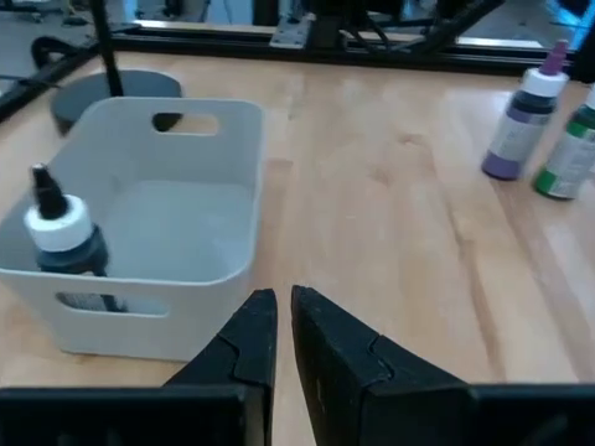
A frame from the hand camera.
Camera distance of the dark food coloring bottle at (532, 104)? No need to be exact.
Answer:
33 cm
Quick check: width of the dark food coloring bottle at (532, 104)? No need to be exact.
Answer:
3 cm
